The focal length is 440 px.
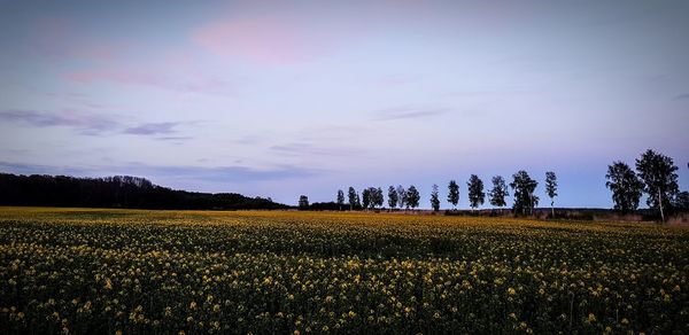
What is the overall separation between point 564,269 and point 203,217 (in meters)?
39.9

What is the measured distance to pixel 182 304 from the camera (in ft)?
33.2

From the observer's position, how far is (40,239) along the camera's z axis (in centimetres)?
2106

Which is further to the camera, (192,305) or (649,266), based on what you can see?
(649,266)

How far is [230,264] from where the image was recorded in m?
15.4

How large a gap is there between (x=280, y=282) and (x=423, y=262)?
6.37m

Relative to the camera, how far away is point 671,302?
1073 centimetres

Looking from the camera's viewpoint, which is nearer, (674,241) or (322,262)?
(322,262)

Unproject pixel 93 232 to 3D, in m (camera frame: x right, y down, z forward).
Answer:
(-14.77, 3.82, 26.02)

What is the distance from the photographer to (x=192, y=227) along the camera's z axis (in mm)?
30391

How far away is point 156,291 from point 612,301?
11.5 m

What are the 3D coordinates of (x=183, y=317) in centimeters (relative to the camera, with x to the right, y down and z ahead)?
(-346, 322, 948)

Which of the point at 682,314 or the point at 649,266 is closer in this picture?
the point at 682,314

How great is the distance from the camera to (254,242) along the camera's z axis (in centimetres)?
2280

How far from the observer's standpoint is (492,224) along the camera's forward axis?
42.6 metres

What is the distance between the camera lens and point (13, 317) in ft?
28.9

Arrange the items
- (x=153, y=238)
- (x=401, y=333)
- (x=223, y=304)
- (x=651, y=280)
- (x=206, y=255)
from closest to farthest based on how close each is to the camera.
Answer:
1. (x=401, y=333)
2. (x=223, y=304)
3. (x=651, y=280)
4. (x=206, y=255)
5. (x=153, y=238)

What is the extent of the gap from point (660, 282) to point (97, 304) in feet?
49.7

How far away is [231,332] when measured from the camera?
8719 mm

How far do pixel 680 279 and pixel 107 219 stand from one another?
4098 cm

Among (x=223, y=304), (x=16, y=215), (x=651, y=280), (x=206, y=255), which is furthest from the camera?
(x=16, y=215)

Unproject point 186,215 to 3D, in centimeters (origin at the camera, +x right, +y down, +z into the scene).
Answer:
(-1900, 573, 5316)

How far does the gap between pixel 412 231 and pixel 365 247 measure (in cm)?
865
